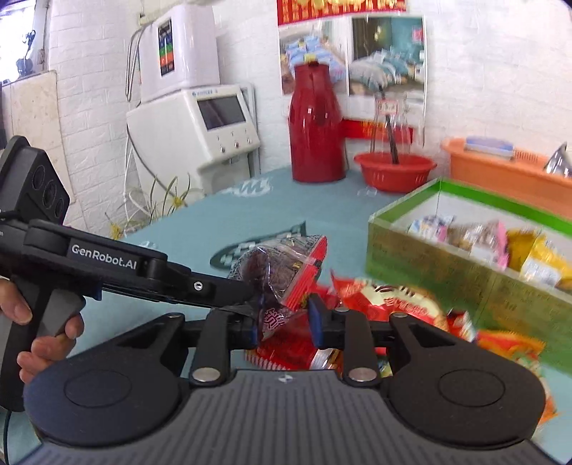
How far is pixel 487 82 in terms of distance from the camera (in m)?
0.402

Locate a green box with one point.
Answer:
(429, 258)

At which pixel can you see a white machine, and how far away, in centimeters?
(200,125), 63.1 centimeters

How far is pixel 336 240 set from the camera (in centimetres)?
36.2

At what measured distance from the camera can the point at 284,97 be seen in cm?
69.5

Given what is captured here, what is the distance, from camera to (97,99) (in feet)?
2.406

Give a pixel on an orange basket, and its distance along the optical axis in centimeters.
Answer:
[501, 175], 29.0 centimeters

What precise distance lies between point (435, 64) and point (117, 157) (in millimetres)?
1098

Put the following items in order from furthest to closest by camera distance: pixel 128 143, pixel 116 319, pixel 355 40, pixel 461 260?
pixel 128 143 > pixel 355 40 > pixel 116 319 > pixel 461 260

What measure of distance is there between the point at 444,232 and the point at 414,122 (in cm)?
39.0

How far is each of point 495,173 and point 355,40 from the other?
1.511 feet

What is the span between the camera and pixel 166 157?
736mm

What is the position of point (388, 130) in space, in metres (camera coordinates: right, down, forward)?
(0.226, -0.225, 0.530)

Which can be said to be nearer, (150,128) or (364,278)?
(364,278)

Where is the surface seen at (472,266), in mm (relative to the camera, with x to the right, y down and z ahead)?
(150, 27, 176)

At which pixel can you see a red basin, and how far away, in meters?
(393, 172), 0.475 meters

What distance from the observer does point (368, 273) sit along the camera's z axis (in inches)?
11.03

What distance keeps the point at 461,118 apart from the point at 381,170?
0.264 m

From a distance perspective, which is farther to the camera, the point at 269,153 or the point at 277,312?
the point at 269,153

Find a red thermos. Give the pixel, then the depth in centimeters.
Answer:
(316, 132), 57.5 centimeters

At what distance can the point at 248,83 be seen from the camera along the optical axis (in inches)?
29.47

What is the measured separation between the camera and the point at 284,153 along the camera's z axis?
0.798 meters
